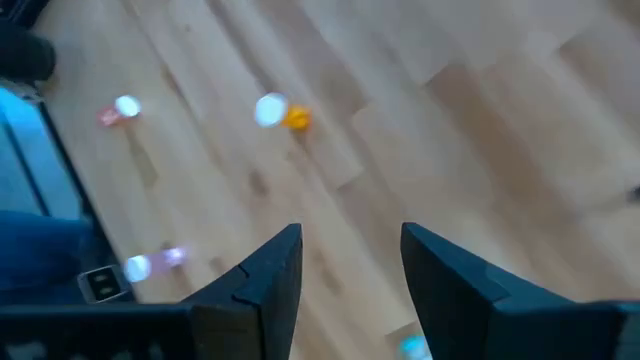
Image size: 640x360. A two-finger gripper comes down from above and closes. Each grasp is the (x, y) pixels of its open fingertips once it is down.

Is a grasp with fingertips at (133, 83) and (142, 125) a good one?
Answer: No

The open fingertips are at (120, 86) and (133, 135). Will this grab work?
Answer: Yes

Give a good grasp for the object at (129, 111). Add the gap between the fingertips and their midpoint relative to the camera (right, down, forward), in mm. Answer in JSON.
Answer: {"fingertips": [[116, 94], [127, 132]], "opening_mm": 56, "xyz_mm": [-272, -90, 430]}

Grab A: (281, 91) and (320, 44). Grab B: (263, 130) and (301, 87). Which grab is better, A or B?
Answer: B

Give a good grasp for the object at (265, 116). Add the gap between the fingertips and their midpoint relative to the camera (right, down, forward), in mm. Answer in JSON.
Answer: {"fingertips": [[279, 139], [294, 91]], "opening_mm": 47, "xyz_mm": [-37, -62, 311]}

